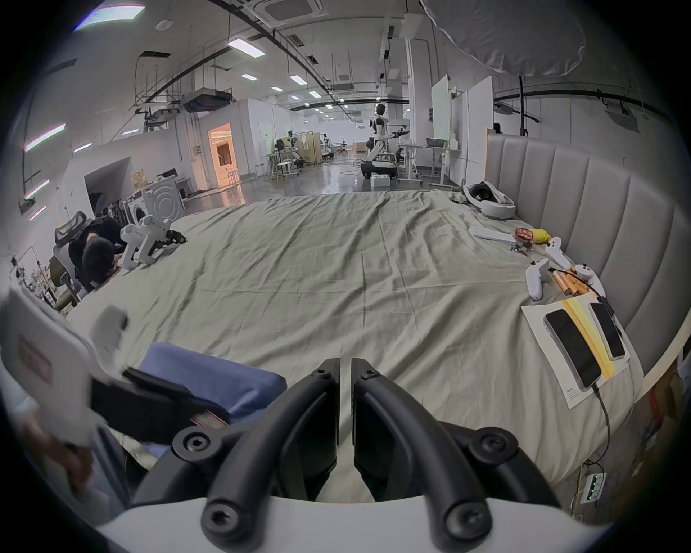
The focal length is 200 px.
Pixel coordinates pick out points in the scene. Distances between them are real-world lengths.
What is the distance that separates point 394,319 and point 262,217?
67.1 centimetres

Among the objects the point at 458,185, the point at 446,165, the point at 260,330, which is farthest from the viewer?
the point at 446,165

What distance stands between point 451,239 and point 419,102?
5.709 meters

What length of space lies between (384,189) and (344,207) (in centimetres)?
265.9

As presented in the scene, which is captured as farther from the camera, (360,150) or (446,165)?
(360,150)

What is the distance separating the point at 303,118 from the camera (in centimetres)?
558.6

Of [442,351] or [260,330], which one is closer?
[442,351]

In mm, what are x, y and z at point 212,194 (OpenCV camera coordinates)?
(-4062, -2527, 5061)

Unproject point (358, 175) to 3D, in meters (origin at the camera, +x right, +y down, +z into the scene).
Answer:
(0.290, -2.336, 4.321)

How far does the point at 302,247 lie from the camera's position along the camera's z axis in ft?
1.683

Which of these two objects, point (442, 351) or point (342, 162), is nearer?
point (442, 351)

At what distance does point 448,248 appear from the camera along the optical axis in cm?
46.3

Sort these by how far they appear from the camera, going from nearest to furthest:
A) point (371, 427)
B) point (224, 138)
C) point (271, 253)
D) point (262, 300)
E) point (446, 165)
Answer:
point (371, 427) < point (262, 300) < point (271, 253) < point (446, 165) < point (224, 138)

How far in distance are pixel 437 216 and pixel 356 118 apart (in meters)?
6.875

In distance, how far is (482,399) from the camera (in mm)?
184

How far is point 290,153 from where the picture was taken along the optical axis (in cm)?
547.0

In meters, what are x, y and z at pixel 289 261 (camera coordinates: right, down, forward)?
(-0.128, -0.035, 0.459)

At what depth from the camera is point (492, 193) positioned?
0.654m

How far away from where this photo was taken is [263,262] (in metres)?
0.463

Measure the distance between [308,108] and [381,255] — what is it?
7.613m

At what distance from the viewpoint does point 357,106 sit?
5.127 metres

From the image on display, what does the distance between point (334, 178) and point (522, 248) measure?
444.8 centimetres

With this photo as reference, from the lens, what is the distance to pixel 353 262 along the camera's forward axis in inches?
17.23
